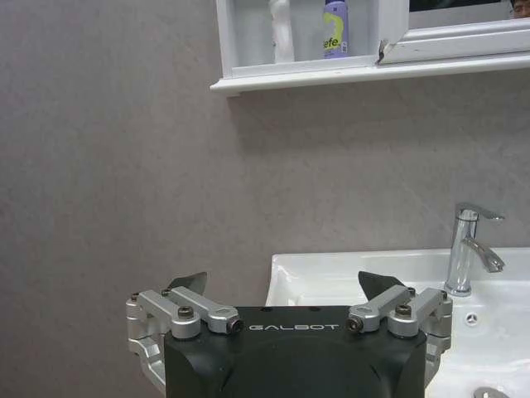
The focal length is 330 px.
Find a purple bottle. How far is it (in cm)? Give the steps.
Position in the image: (335, 46)
Endpoints: (325, 29), (348, 29)
Size in the image = 348 - 325 = 23 px
True size ~ 4.1 cm
Distance from the camera = focal length * true size / size in the image = 330 * 4.1 / 23 = 58.8 cm
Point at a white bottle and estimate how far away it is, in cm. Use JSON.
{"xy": [280, 16], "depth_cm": 59.4}
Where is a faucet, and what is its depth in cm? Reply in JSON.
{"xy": [464, 248], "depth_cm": 64.6}
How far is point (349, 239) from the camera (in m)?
0.758
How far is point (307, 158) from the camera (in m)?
0.723
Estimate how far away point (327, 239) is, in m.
0.764
